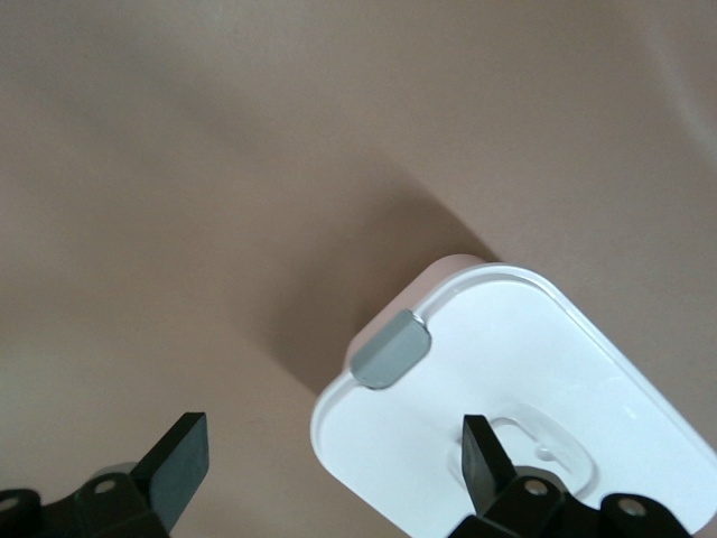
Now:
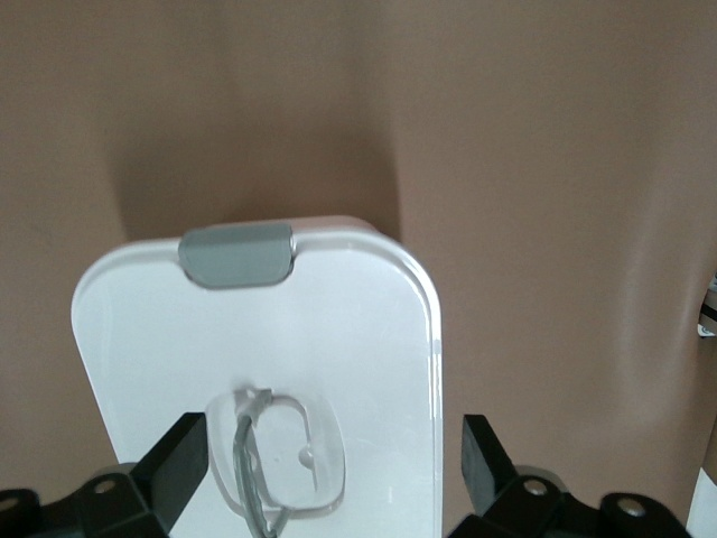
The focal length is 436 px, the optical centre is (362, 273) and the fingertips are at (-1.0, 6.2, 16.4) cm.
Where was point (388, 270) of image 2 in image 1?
[493, 287]
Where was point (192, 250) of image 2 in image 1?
[362, 371]
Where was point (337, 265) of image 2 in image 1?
[457, 310]
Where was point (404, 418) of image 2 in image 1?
[589, 372]
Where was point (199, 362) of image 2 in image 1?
[419, 438]
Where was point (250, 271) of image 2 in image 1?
[406, 356]
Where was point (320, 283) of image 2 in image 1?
[455, 329]
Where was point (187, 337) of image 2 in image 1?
[400, 427]
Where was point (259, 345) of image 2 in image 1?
[448, 399]
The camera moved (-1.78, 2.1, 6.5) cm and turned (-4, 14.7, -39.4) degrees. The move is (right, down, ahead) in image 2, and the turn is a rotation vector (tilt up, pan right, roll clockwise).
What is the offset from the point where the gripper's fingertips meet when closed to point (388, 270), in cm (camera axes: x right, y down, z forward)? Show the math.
In image 1: (493, 287)
Lens distortion: small
With the camera's turn undone = (493, 287) rotated by (4, -14.7, 39.4) degrees = (359, 299)
Disparity in x = 359 − 388 = -29 px
Pixels from centre = 359 − 362 = -3 px
Depth = (focal length × move right − pixels from centre × move ahead) / disparity = (436 × (-1.78) − (-3) × 6.5) / (-29) = (-776.08 − (-19.5)) / (-29) = -756.58 / (-29) = 26.1 cm
Right of the camera = (x − centre x) × depth / focal length = (388 − 362) × 26.1 / 436 = 1.6 cm
Down from the camera = (y − centre y) × depth / focal length = (270 − 273) × 26.1 / 436 = -0.2 cm
Offset = (right, down, depth) − fingertips = (1.6, -0.2, 26.1) − (-1.0, 6.2, 16.4) = (2.6, -6.4, 9.7) cm
Between the fingers? no
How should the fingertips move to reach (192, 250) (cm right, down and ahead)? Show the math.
In image 1: (362, 371)
Lens distortion: small
With the camera's turn undone = (362, 371) rotated by (4, -14.7, 39.4) degrees = (202, 285)
Disparity in y = 285 − 250 = 35 px
Pixels from centre = 285 − 273 = 12 px
Depth = (focal length × move down − pixels from centre × move ahead) / disparity = (436 × 2.1 − 12 × 6.5) / 35 = (915.6 − 78) / 35 = 837.6 / 35 = 23.9 cm
Right of the camera = (x − centre x) × depth / focal length = (192 − 362) × 23.9 / 436 = -9.3 cm
Down from the camera = (y − centre y) × depth / focal length = (250 − 273) × 23.9 / 436 = -1.3 cm
Offset = (right, down, depth) − fingertips = (-9.3, -1.3, 23.9) − (-1.0, 6.2, 16.4) = (-8.3, -7.5, 7.5) cm
Between the fingers? no
